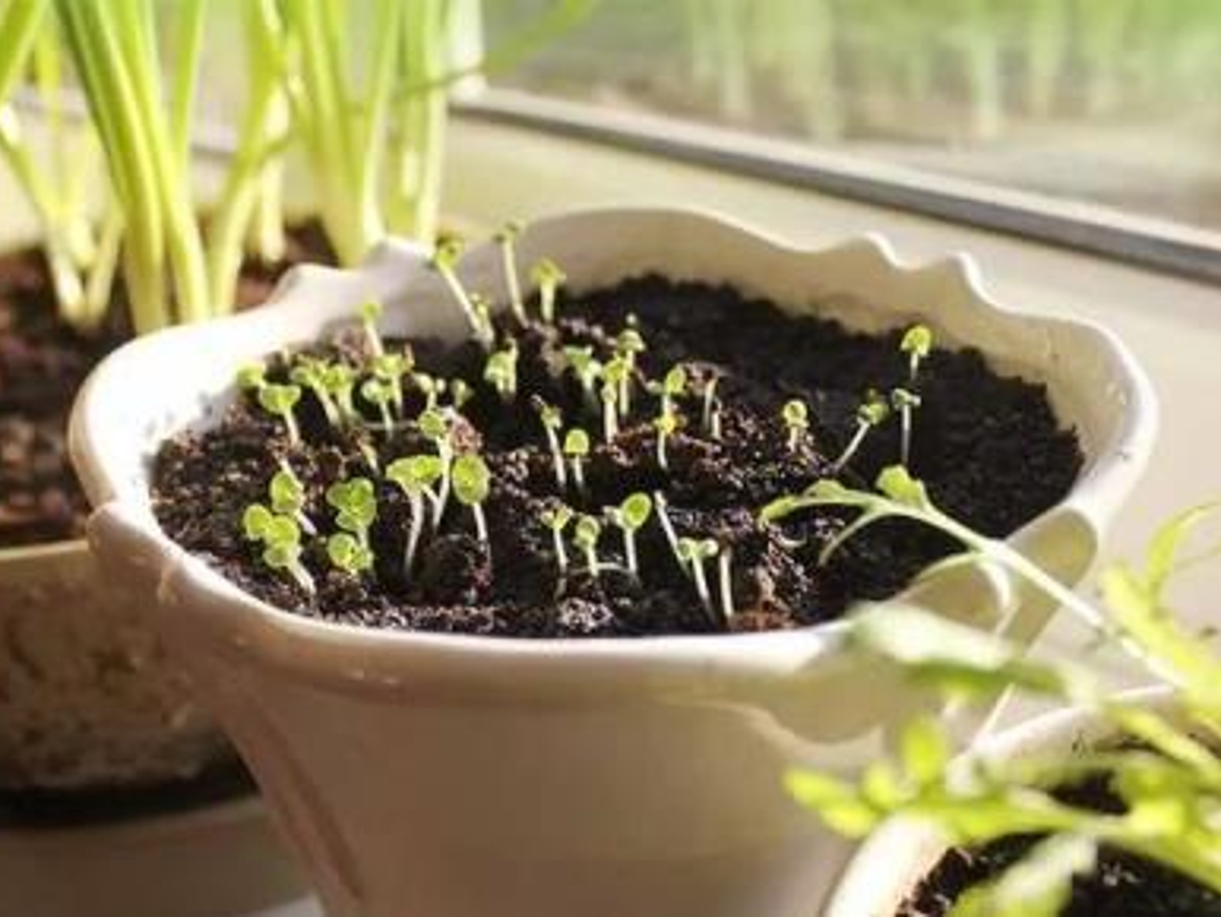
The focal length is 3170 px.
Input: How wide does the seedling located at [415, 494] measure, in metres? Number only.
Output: 0.008
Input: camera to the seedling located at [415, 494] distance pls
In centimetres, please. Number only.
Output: 51.8
